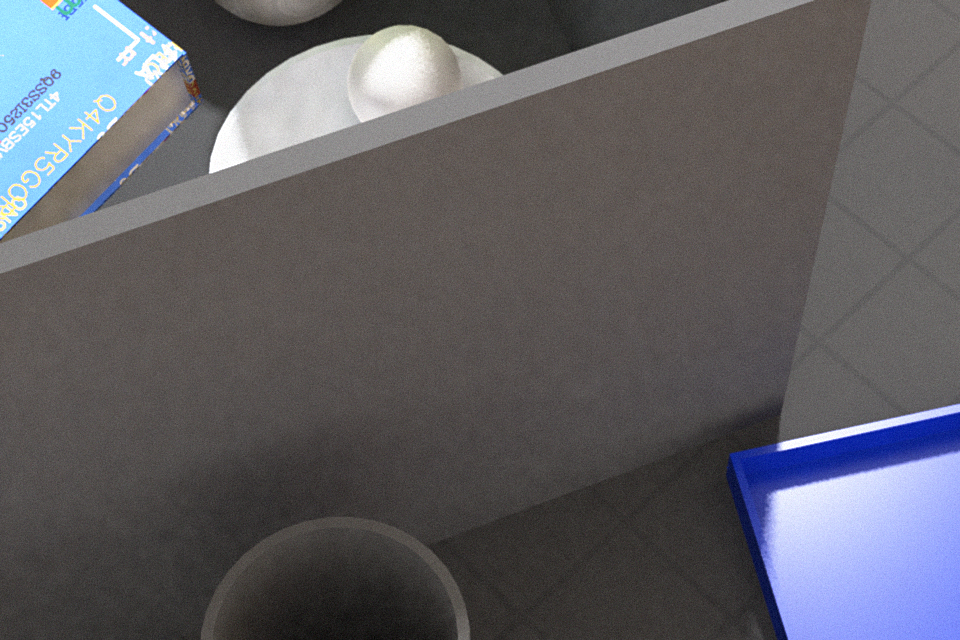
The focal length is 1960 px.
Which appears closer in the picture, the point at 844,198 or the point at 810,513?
the point at 810,513

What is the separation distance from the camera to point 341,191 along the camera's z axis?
0.441 m

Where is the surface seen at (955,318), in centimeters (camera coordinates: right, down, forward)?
(15.9, -0.1, 65.7)

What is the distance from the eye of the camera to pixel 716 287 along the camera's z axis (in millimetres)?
549

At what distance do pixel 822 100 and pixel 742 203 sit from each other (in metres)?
0.040

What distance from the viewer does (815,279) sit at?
666 mm

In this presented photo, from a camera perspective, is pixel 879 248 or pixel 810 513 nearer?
pixel 810 513

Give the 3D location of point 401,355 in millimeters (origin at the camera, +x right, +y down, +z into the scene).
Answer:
(-21, 9, 514)

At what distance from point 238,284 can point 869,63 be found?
13.06 inches

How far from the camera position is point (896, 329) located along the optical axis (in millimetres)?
656

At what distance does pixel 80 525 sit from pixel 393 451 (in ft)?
0.297

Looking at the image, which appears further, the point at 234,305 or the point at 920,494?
the point at 920,494

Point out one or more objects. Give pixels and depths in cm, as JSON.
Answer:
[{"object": "ball", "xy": [401, 71], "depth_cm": 65.5}]

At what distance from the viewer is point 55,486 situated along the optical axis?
50.4cm

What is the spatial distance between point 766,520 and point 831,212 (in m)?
0.121

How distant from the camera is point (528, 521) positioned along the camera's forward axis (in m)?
0.626

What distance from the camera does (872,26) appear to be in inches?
28.29

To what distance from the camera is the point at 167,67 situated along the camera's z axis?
1.686 ft
